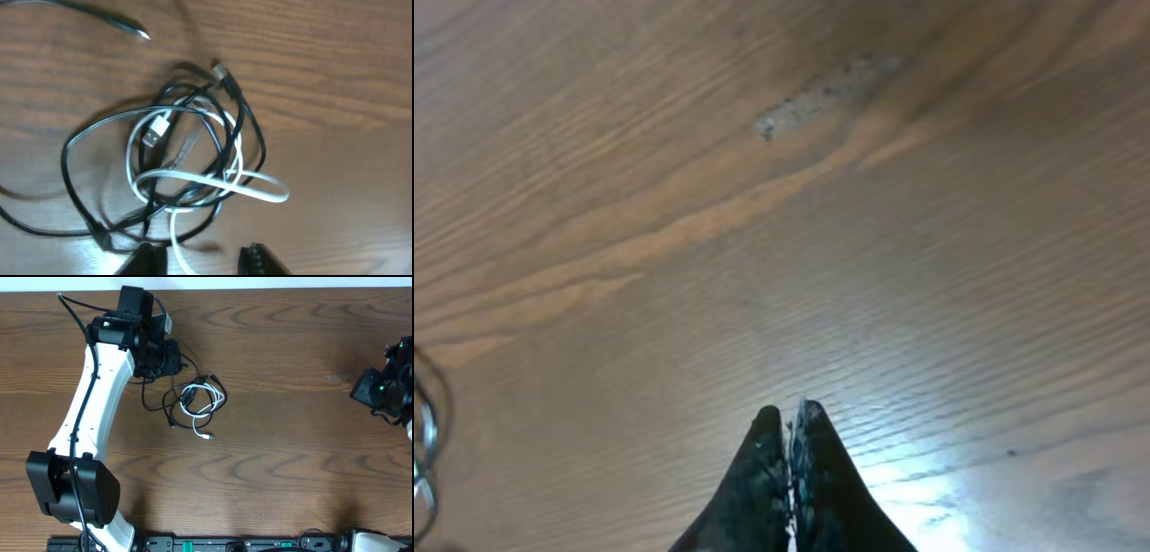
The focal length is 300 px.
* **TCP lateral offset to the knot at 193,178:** left: 0.8 centimetres
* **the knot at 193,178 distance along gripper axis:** 16.4 centimetres
